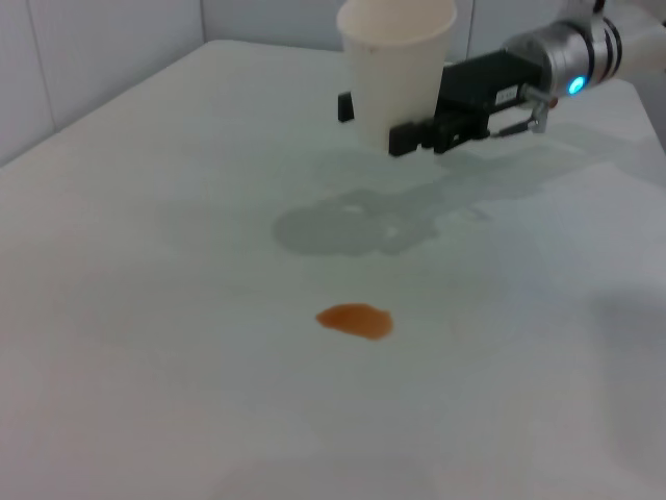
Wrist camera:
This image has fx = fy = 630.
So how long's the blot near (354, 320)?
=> 4.5 cm
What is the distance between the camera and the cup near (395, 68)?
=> 36.7 cm
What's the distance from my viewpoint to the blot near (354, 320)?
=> 40.0 cm
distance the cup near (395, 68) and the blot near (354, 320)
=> 15.4 cm
